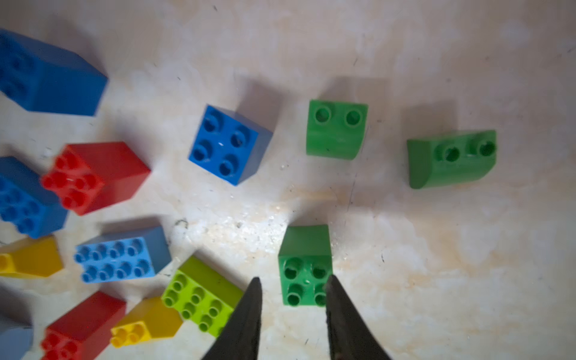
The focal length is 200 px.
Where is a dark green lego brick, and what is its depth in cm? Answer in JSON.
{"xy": [454, 158], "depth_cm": 10.5}
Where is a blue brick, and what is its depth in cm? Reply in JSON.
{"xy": [231, 143], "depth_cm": 10.6}
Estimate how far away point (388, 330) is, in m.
0.161
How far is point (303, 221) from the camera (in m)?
0.153
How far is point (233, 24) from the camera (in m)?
0.135
